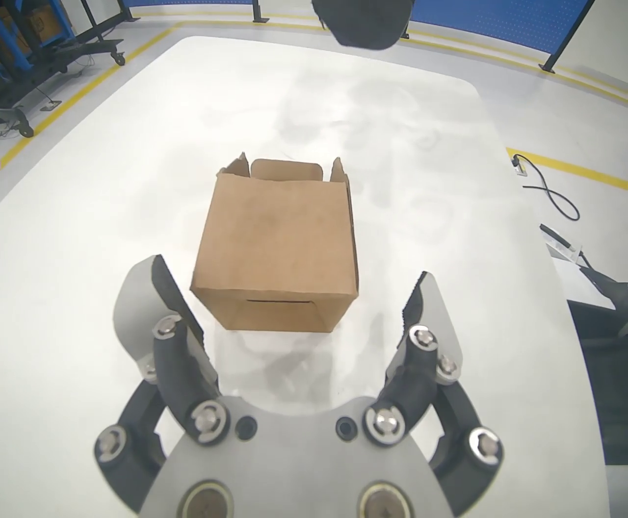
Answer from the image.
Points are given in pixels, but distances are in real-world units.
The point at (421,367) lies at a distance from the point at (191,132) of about 34.6 centimetres.
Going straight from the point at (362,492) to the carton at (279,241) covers 9.5 centimetres.
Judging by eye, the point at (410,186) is 26.6 centimetres from the camera.
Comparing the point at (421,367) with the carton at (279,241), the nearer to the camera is the point at (421,367).
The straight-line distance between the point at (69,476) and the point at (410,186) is 37.4 centimetres.
